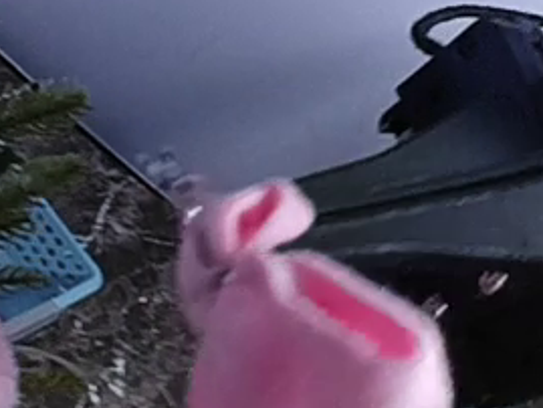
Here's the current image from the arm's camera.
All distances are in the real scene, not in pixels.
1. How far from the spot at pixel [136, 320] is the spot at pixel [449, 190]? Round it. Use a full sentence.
A straight line from the spot at pixel [449, 190] to the spot at pixel [136, 320] would be 59 cm long.
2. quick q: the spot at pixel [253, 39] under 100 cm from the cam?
Yep.
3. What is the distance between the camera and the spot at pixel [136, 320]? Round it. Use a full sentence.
Seen from the camera, the spot at pixel [136, 320] lies at a depth of 70 cm.
